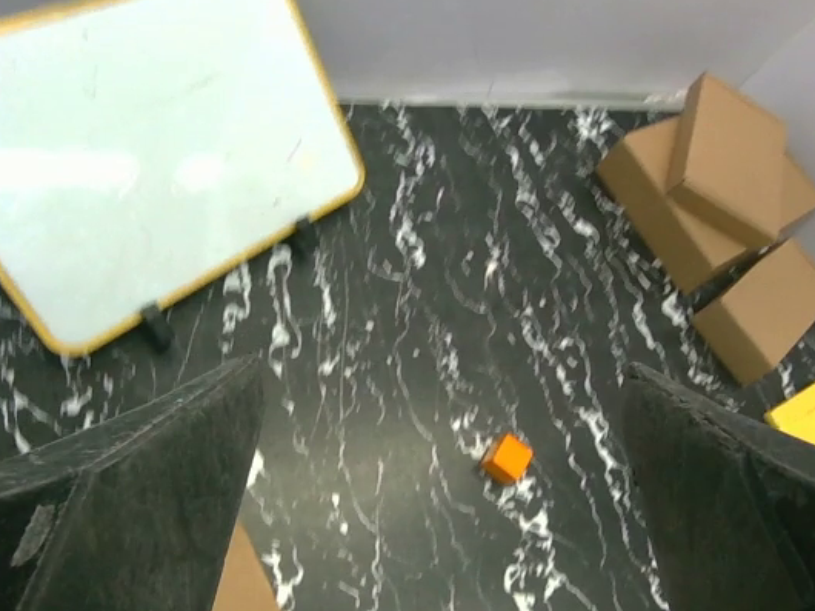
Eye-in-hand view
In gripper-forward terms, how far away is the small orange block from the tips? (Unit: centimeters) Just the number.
14.4
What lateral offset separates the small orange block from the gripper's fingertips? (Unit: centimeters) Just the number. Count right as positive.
+5.3
